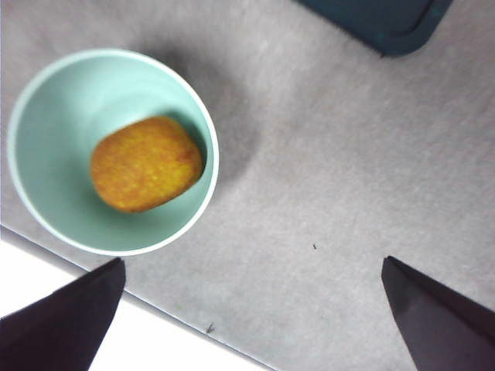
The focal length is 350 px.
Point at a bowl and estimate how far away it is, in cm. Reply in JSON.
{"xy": [46, 116], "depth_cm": 21.8}
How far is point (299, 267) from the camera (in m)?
0.275
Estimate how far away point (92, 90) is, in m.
0.231
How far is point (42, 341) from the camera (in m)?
0.082
